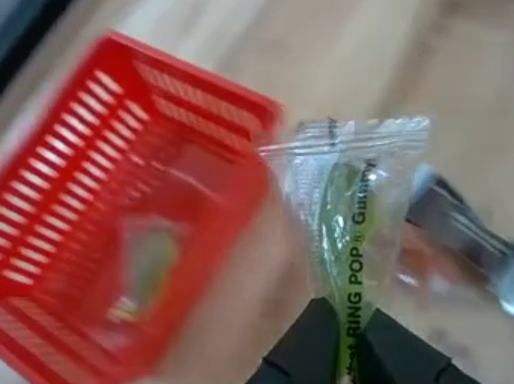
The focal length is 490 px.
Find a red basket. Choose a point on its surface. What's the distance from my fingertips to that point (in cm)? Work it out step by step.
Where the fingertips would meet: pixel (343, 322), depth ≈ 11.0 cm
Red basket: pixel (149, 134), depth ≈ 28.0 cm
Forward = object depth - fingertip depth = 28.0 - 11.0 = 17.0 cm
Right of the fingertips ≈ -9.6 cm
Down from the fingertips ≈ -7.9 cm
Total distance = √(forward² + right² + down²) = √(17.0² + (-9.6)² + (-7.9)²) = 21.1 cm
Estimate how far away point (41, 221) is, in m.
0.254
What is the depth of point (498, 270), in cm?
20.7
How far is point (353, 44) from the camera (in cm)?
28.0
